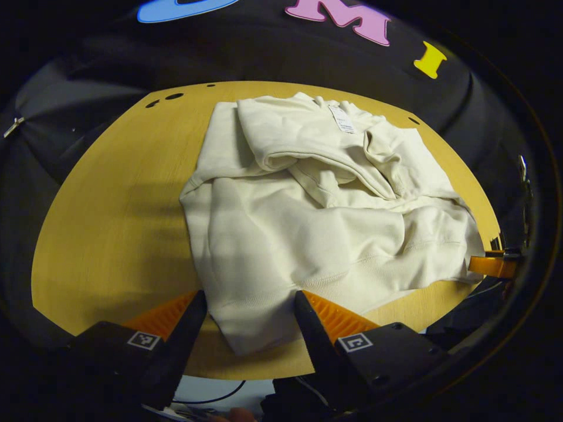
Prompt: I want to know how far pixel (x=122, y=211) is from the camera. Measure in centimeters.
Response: 16.5 cm

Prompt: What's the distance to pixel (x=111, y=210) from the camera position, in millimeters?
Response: 162 mm

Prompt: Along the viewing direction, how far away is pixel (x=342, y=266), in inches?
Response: 5.8 in

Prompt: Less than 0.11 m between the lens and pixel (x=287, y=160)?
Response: no

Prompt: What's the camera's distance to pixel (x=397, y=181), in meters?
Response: 0.203 m

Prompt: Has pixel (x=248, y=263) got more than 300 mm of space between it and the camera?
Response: no

